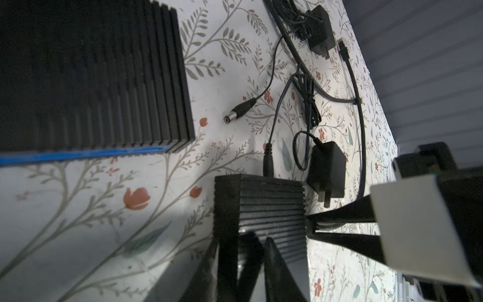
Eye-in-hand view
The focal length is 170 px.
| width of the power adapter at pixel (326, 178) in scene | 44 millimetres |
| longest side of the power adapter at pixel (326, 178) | 68 millimetres |
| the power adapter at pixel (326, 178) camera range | 177 millimetres |
